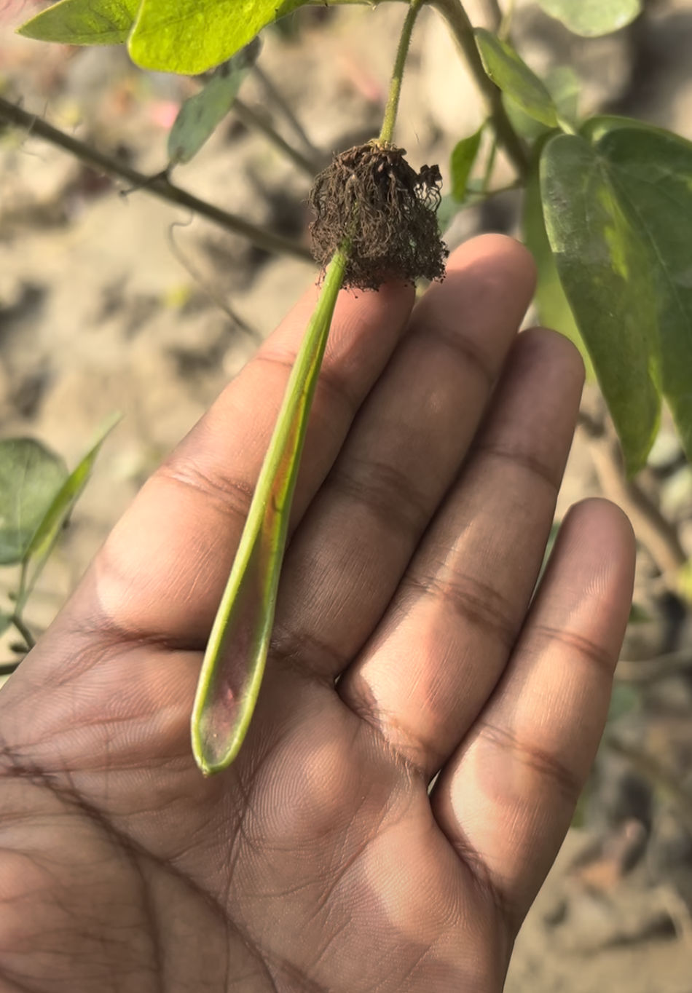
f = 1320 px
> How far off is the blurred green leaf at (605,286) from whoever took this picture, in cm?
about 24.0 cm
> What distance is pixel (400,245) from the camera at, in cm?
about 26.0 cm
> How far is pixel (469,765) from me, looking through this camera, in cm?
about 28.0 cm
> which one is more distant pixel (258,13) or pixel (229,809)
pixel (229,809)
